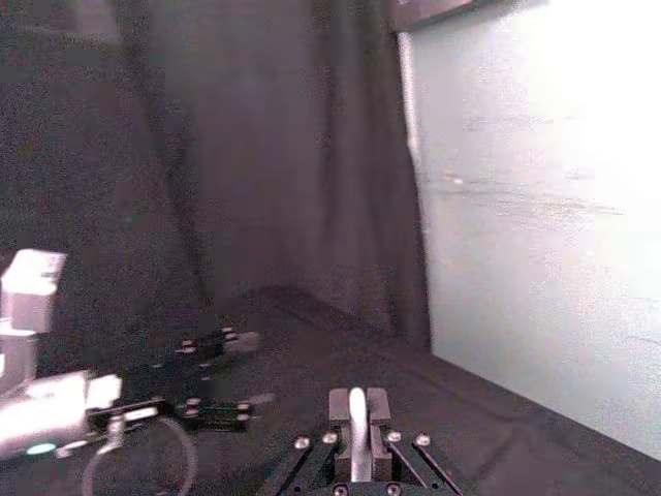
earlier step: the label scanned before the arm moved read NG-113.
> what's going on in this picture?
a gripper at the bottom points out over a dark surface, with a blurry white and black robot arm on the left and dark curtains and a pale panel behind.
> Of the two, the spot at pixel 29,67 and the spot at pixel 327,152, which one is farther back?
The spot at pixel 327,152, by depth.
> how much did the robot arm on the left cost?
can't tell from the photo
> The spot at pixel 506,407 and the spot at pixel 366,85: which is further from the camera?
Probably the spot at pixel 366,85.
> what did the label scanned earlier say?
the label read NG-113.
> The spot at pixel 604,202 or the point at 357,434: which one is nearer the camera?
the point at 357,434
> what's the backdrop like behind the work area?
there's dark draped fabric, with a pale, scuffed panel on the right.
